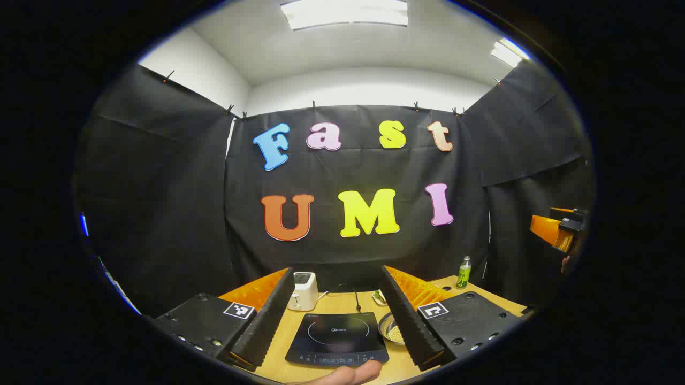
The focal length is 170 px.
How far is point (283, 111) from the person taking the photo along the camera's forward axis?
3.776 feet

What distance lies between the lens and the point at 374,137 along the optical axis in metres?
1.107

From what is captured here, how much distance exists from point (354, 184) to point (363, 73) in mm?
1970

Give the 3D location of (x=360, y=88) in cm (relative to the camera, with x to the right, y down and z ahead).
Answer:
(24.5, -147.8, 169.9)

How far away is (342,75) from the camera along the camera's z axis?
1.786 metres

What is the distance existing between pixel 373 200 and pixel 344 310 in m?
0.708

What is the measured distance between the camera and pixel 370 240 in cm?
95.0

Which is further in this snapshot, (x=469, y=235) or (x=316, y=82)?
(x=316, y=82)

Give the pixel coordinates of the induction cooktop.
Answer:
(337, 338)

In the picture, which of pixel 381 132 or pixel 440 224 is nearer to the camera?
pixel 440 224

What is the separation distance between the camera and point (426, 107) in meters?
1.219

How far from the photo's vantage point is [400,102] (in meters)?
1.248

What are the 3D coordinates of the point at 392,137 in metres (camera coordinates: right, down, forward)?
(0.365, -0.465, 1.108)

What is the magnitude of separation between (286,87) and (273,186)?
183.5 cm

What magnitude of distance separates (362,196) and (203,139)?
1.138m

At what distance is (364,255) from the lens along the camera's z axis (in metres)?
0.929

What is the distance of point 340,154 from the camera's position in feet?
3.555

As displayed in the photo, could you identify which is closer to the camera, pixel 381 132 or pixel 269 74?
pixel 381 132
